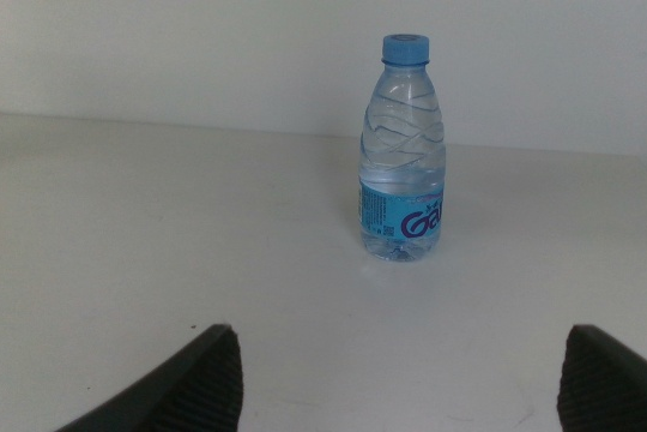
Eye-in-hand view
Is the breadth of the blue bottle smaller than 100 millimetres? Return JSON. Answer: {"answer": true}
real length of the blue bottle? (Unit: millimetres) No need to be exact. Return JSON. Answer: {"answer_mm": 166}
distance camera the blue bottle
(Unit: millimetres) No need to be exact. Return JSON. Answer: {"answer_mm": 378}
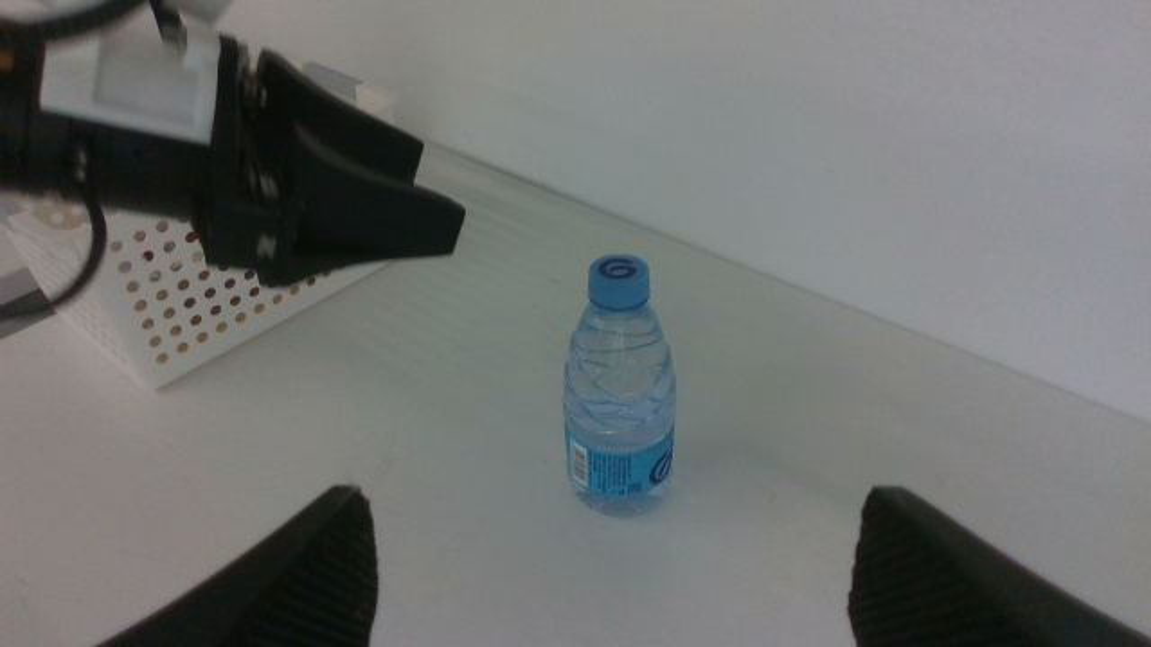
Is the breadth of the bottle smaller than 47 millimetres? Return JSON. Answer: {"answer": false}
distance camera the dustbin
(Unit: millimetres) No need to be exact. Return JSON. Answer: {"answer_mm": 560}
